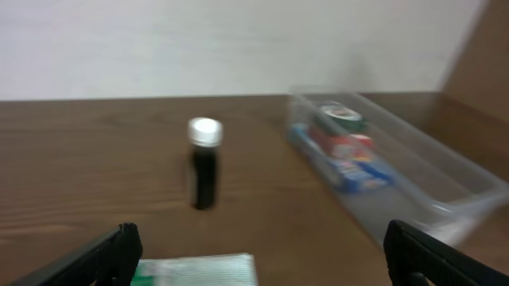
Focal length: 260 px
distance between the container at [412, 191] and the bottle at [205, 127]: 23.3cm
